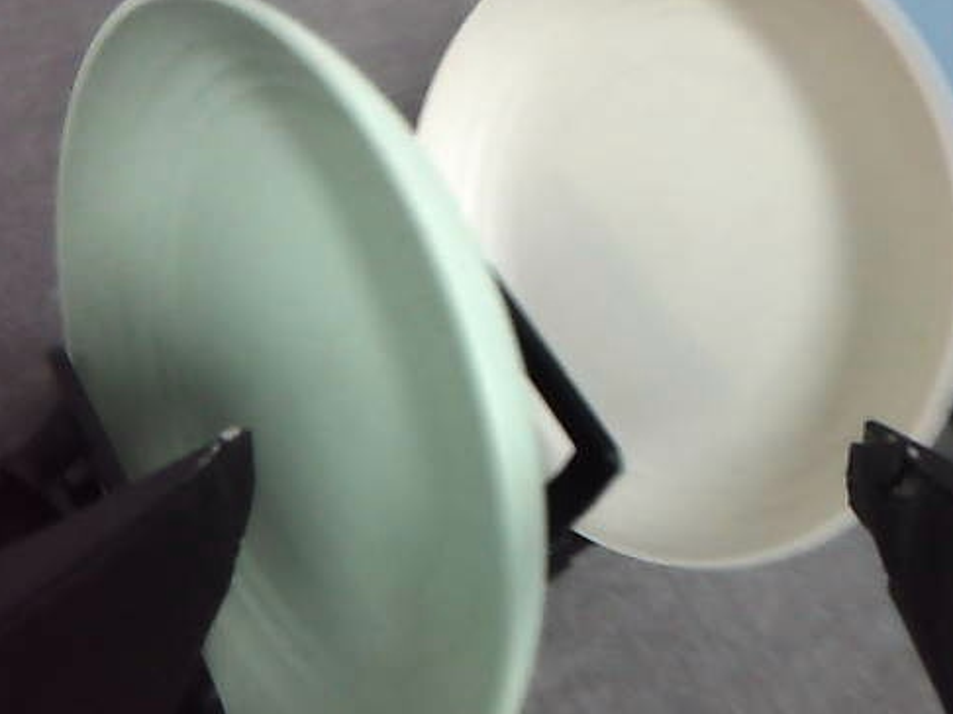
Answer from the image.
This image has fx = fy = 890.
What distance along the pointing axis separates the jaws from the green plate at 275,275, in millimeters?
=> 83 millimeters.
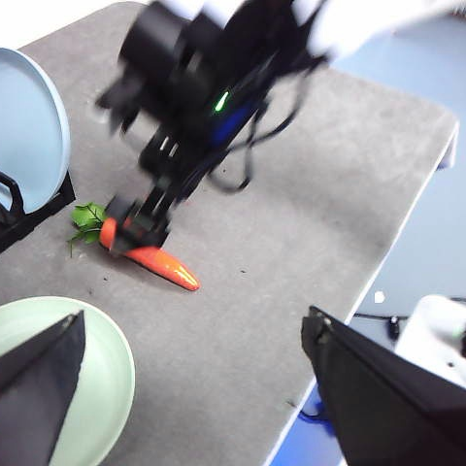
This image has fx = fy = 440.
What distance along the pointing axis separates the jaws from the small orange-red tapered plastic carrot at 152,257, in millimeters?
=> 361 millimeters.
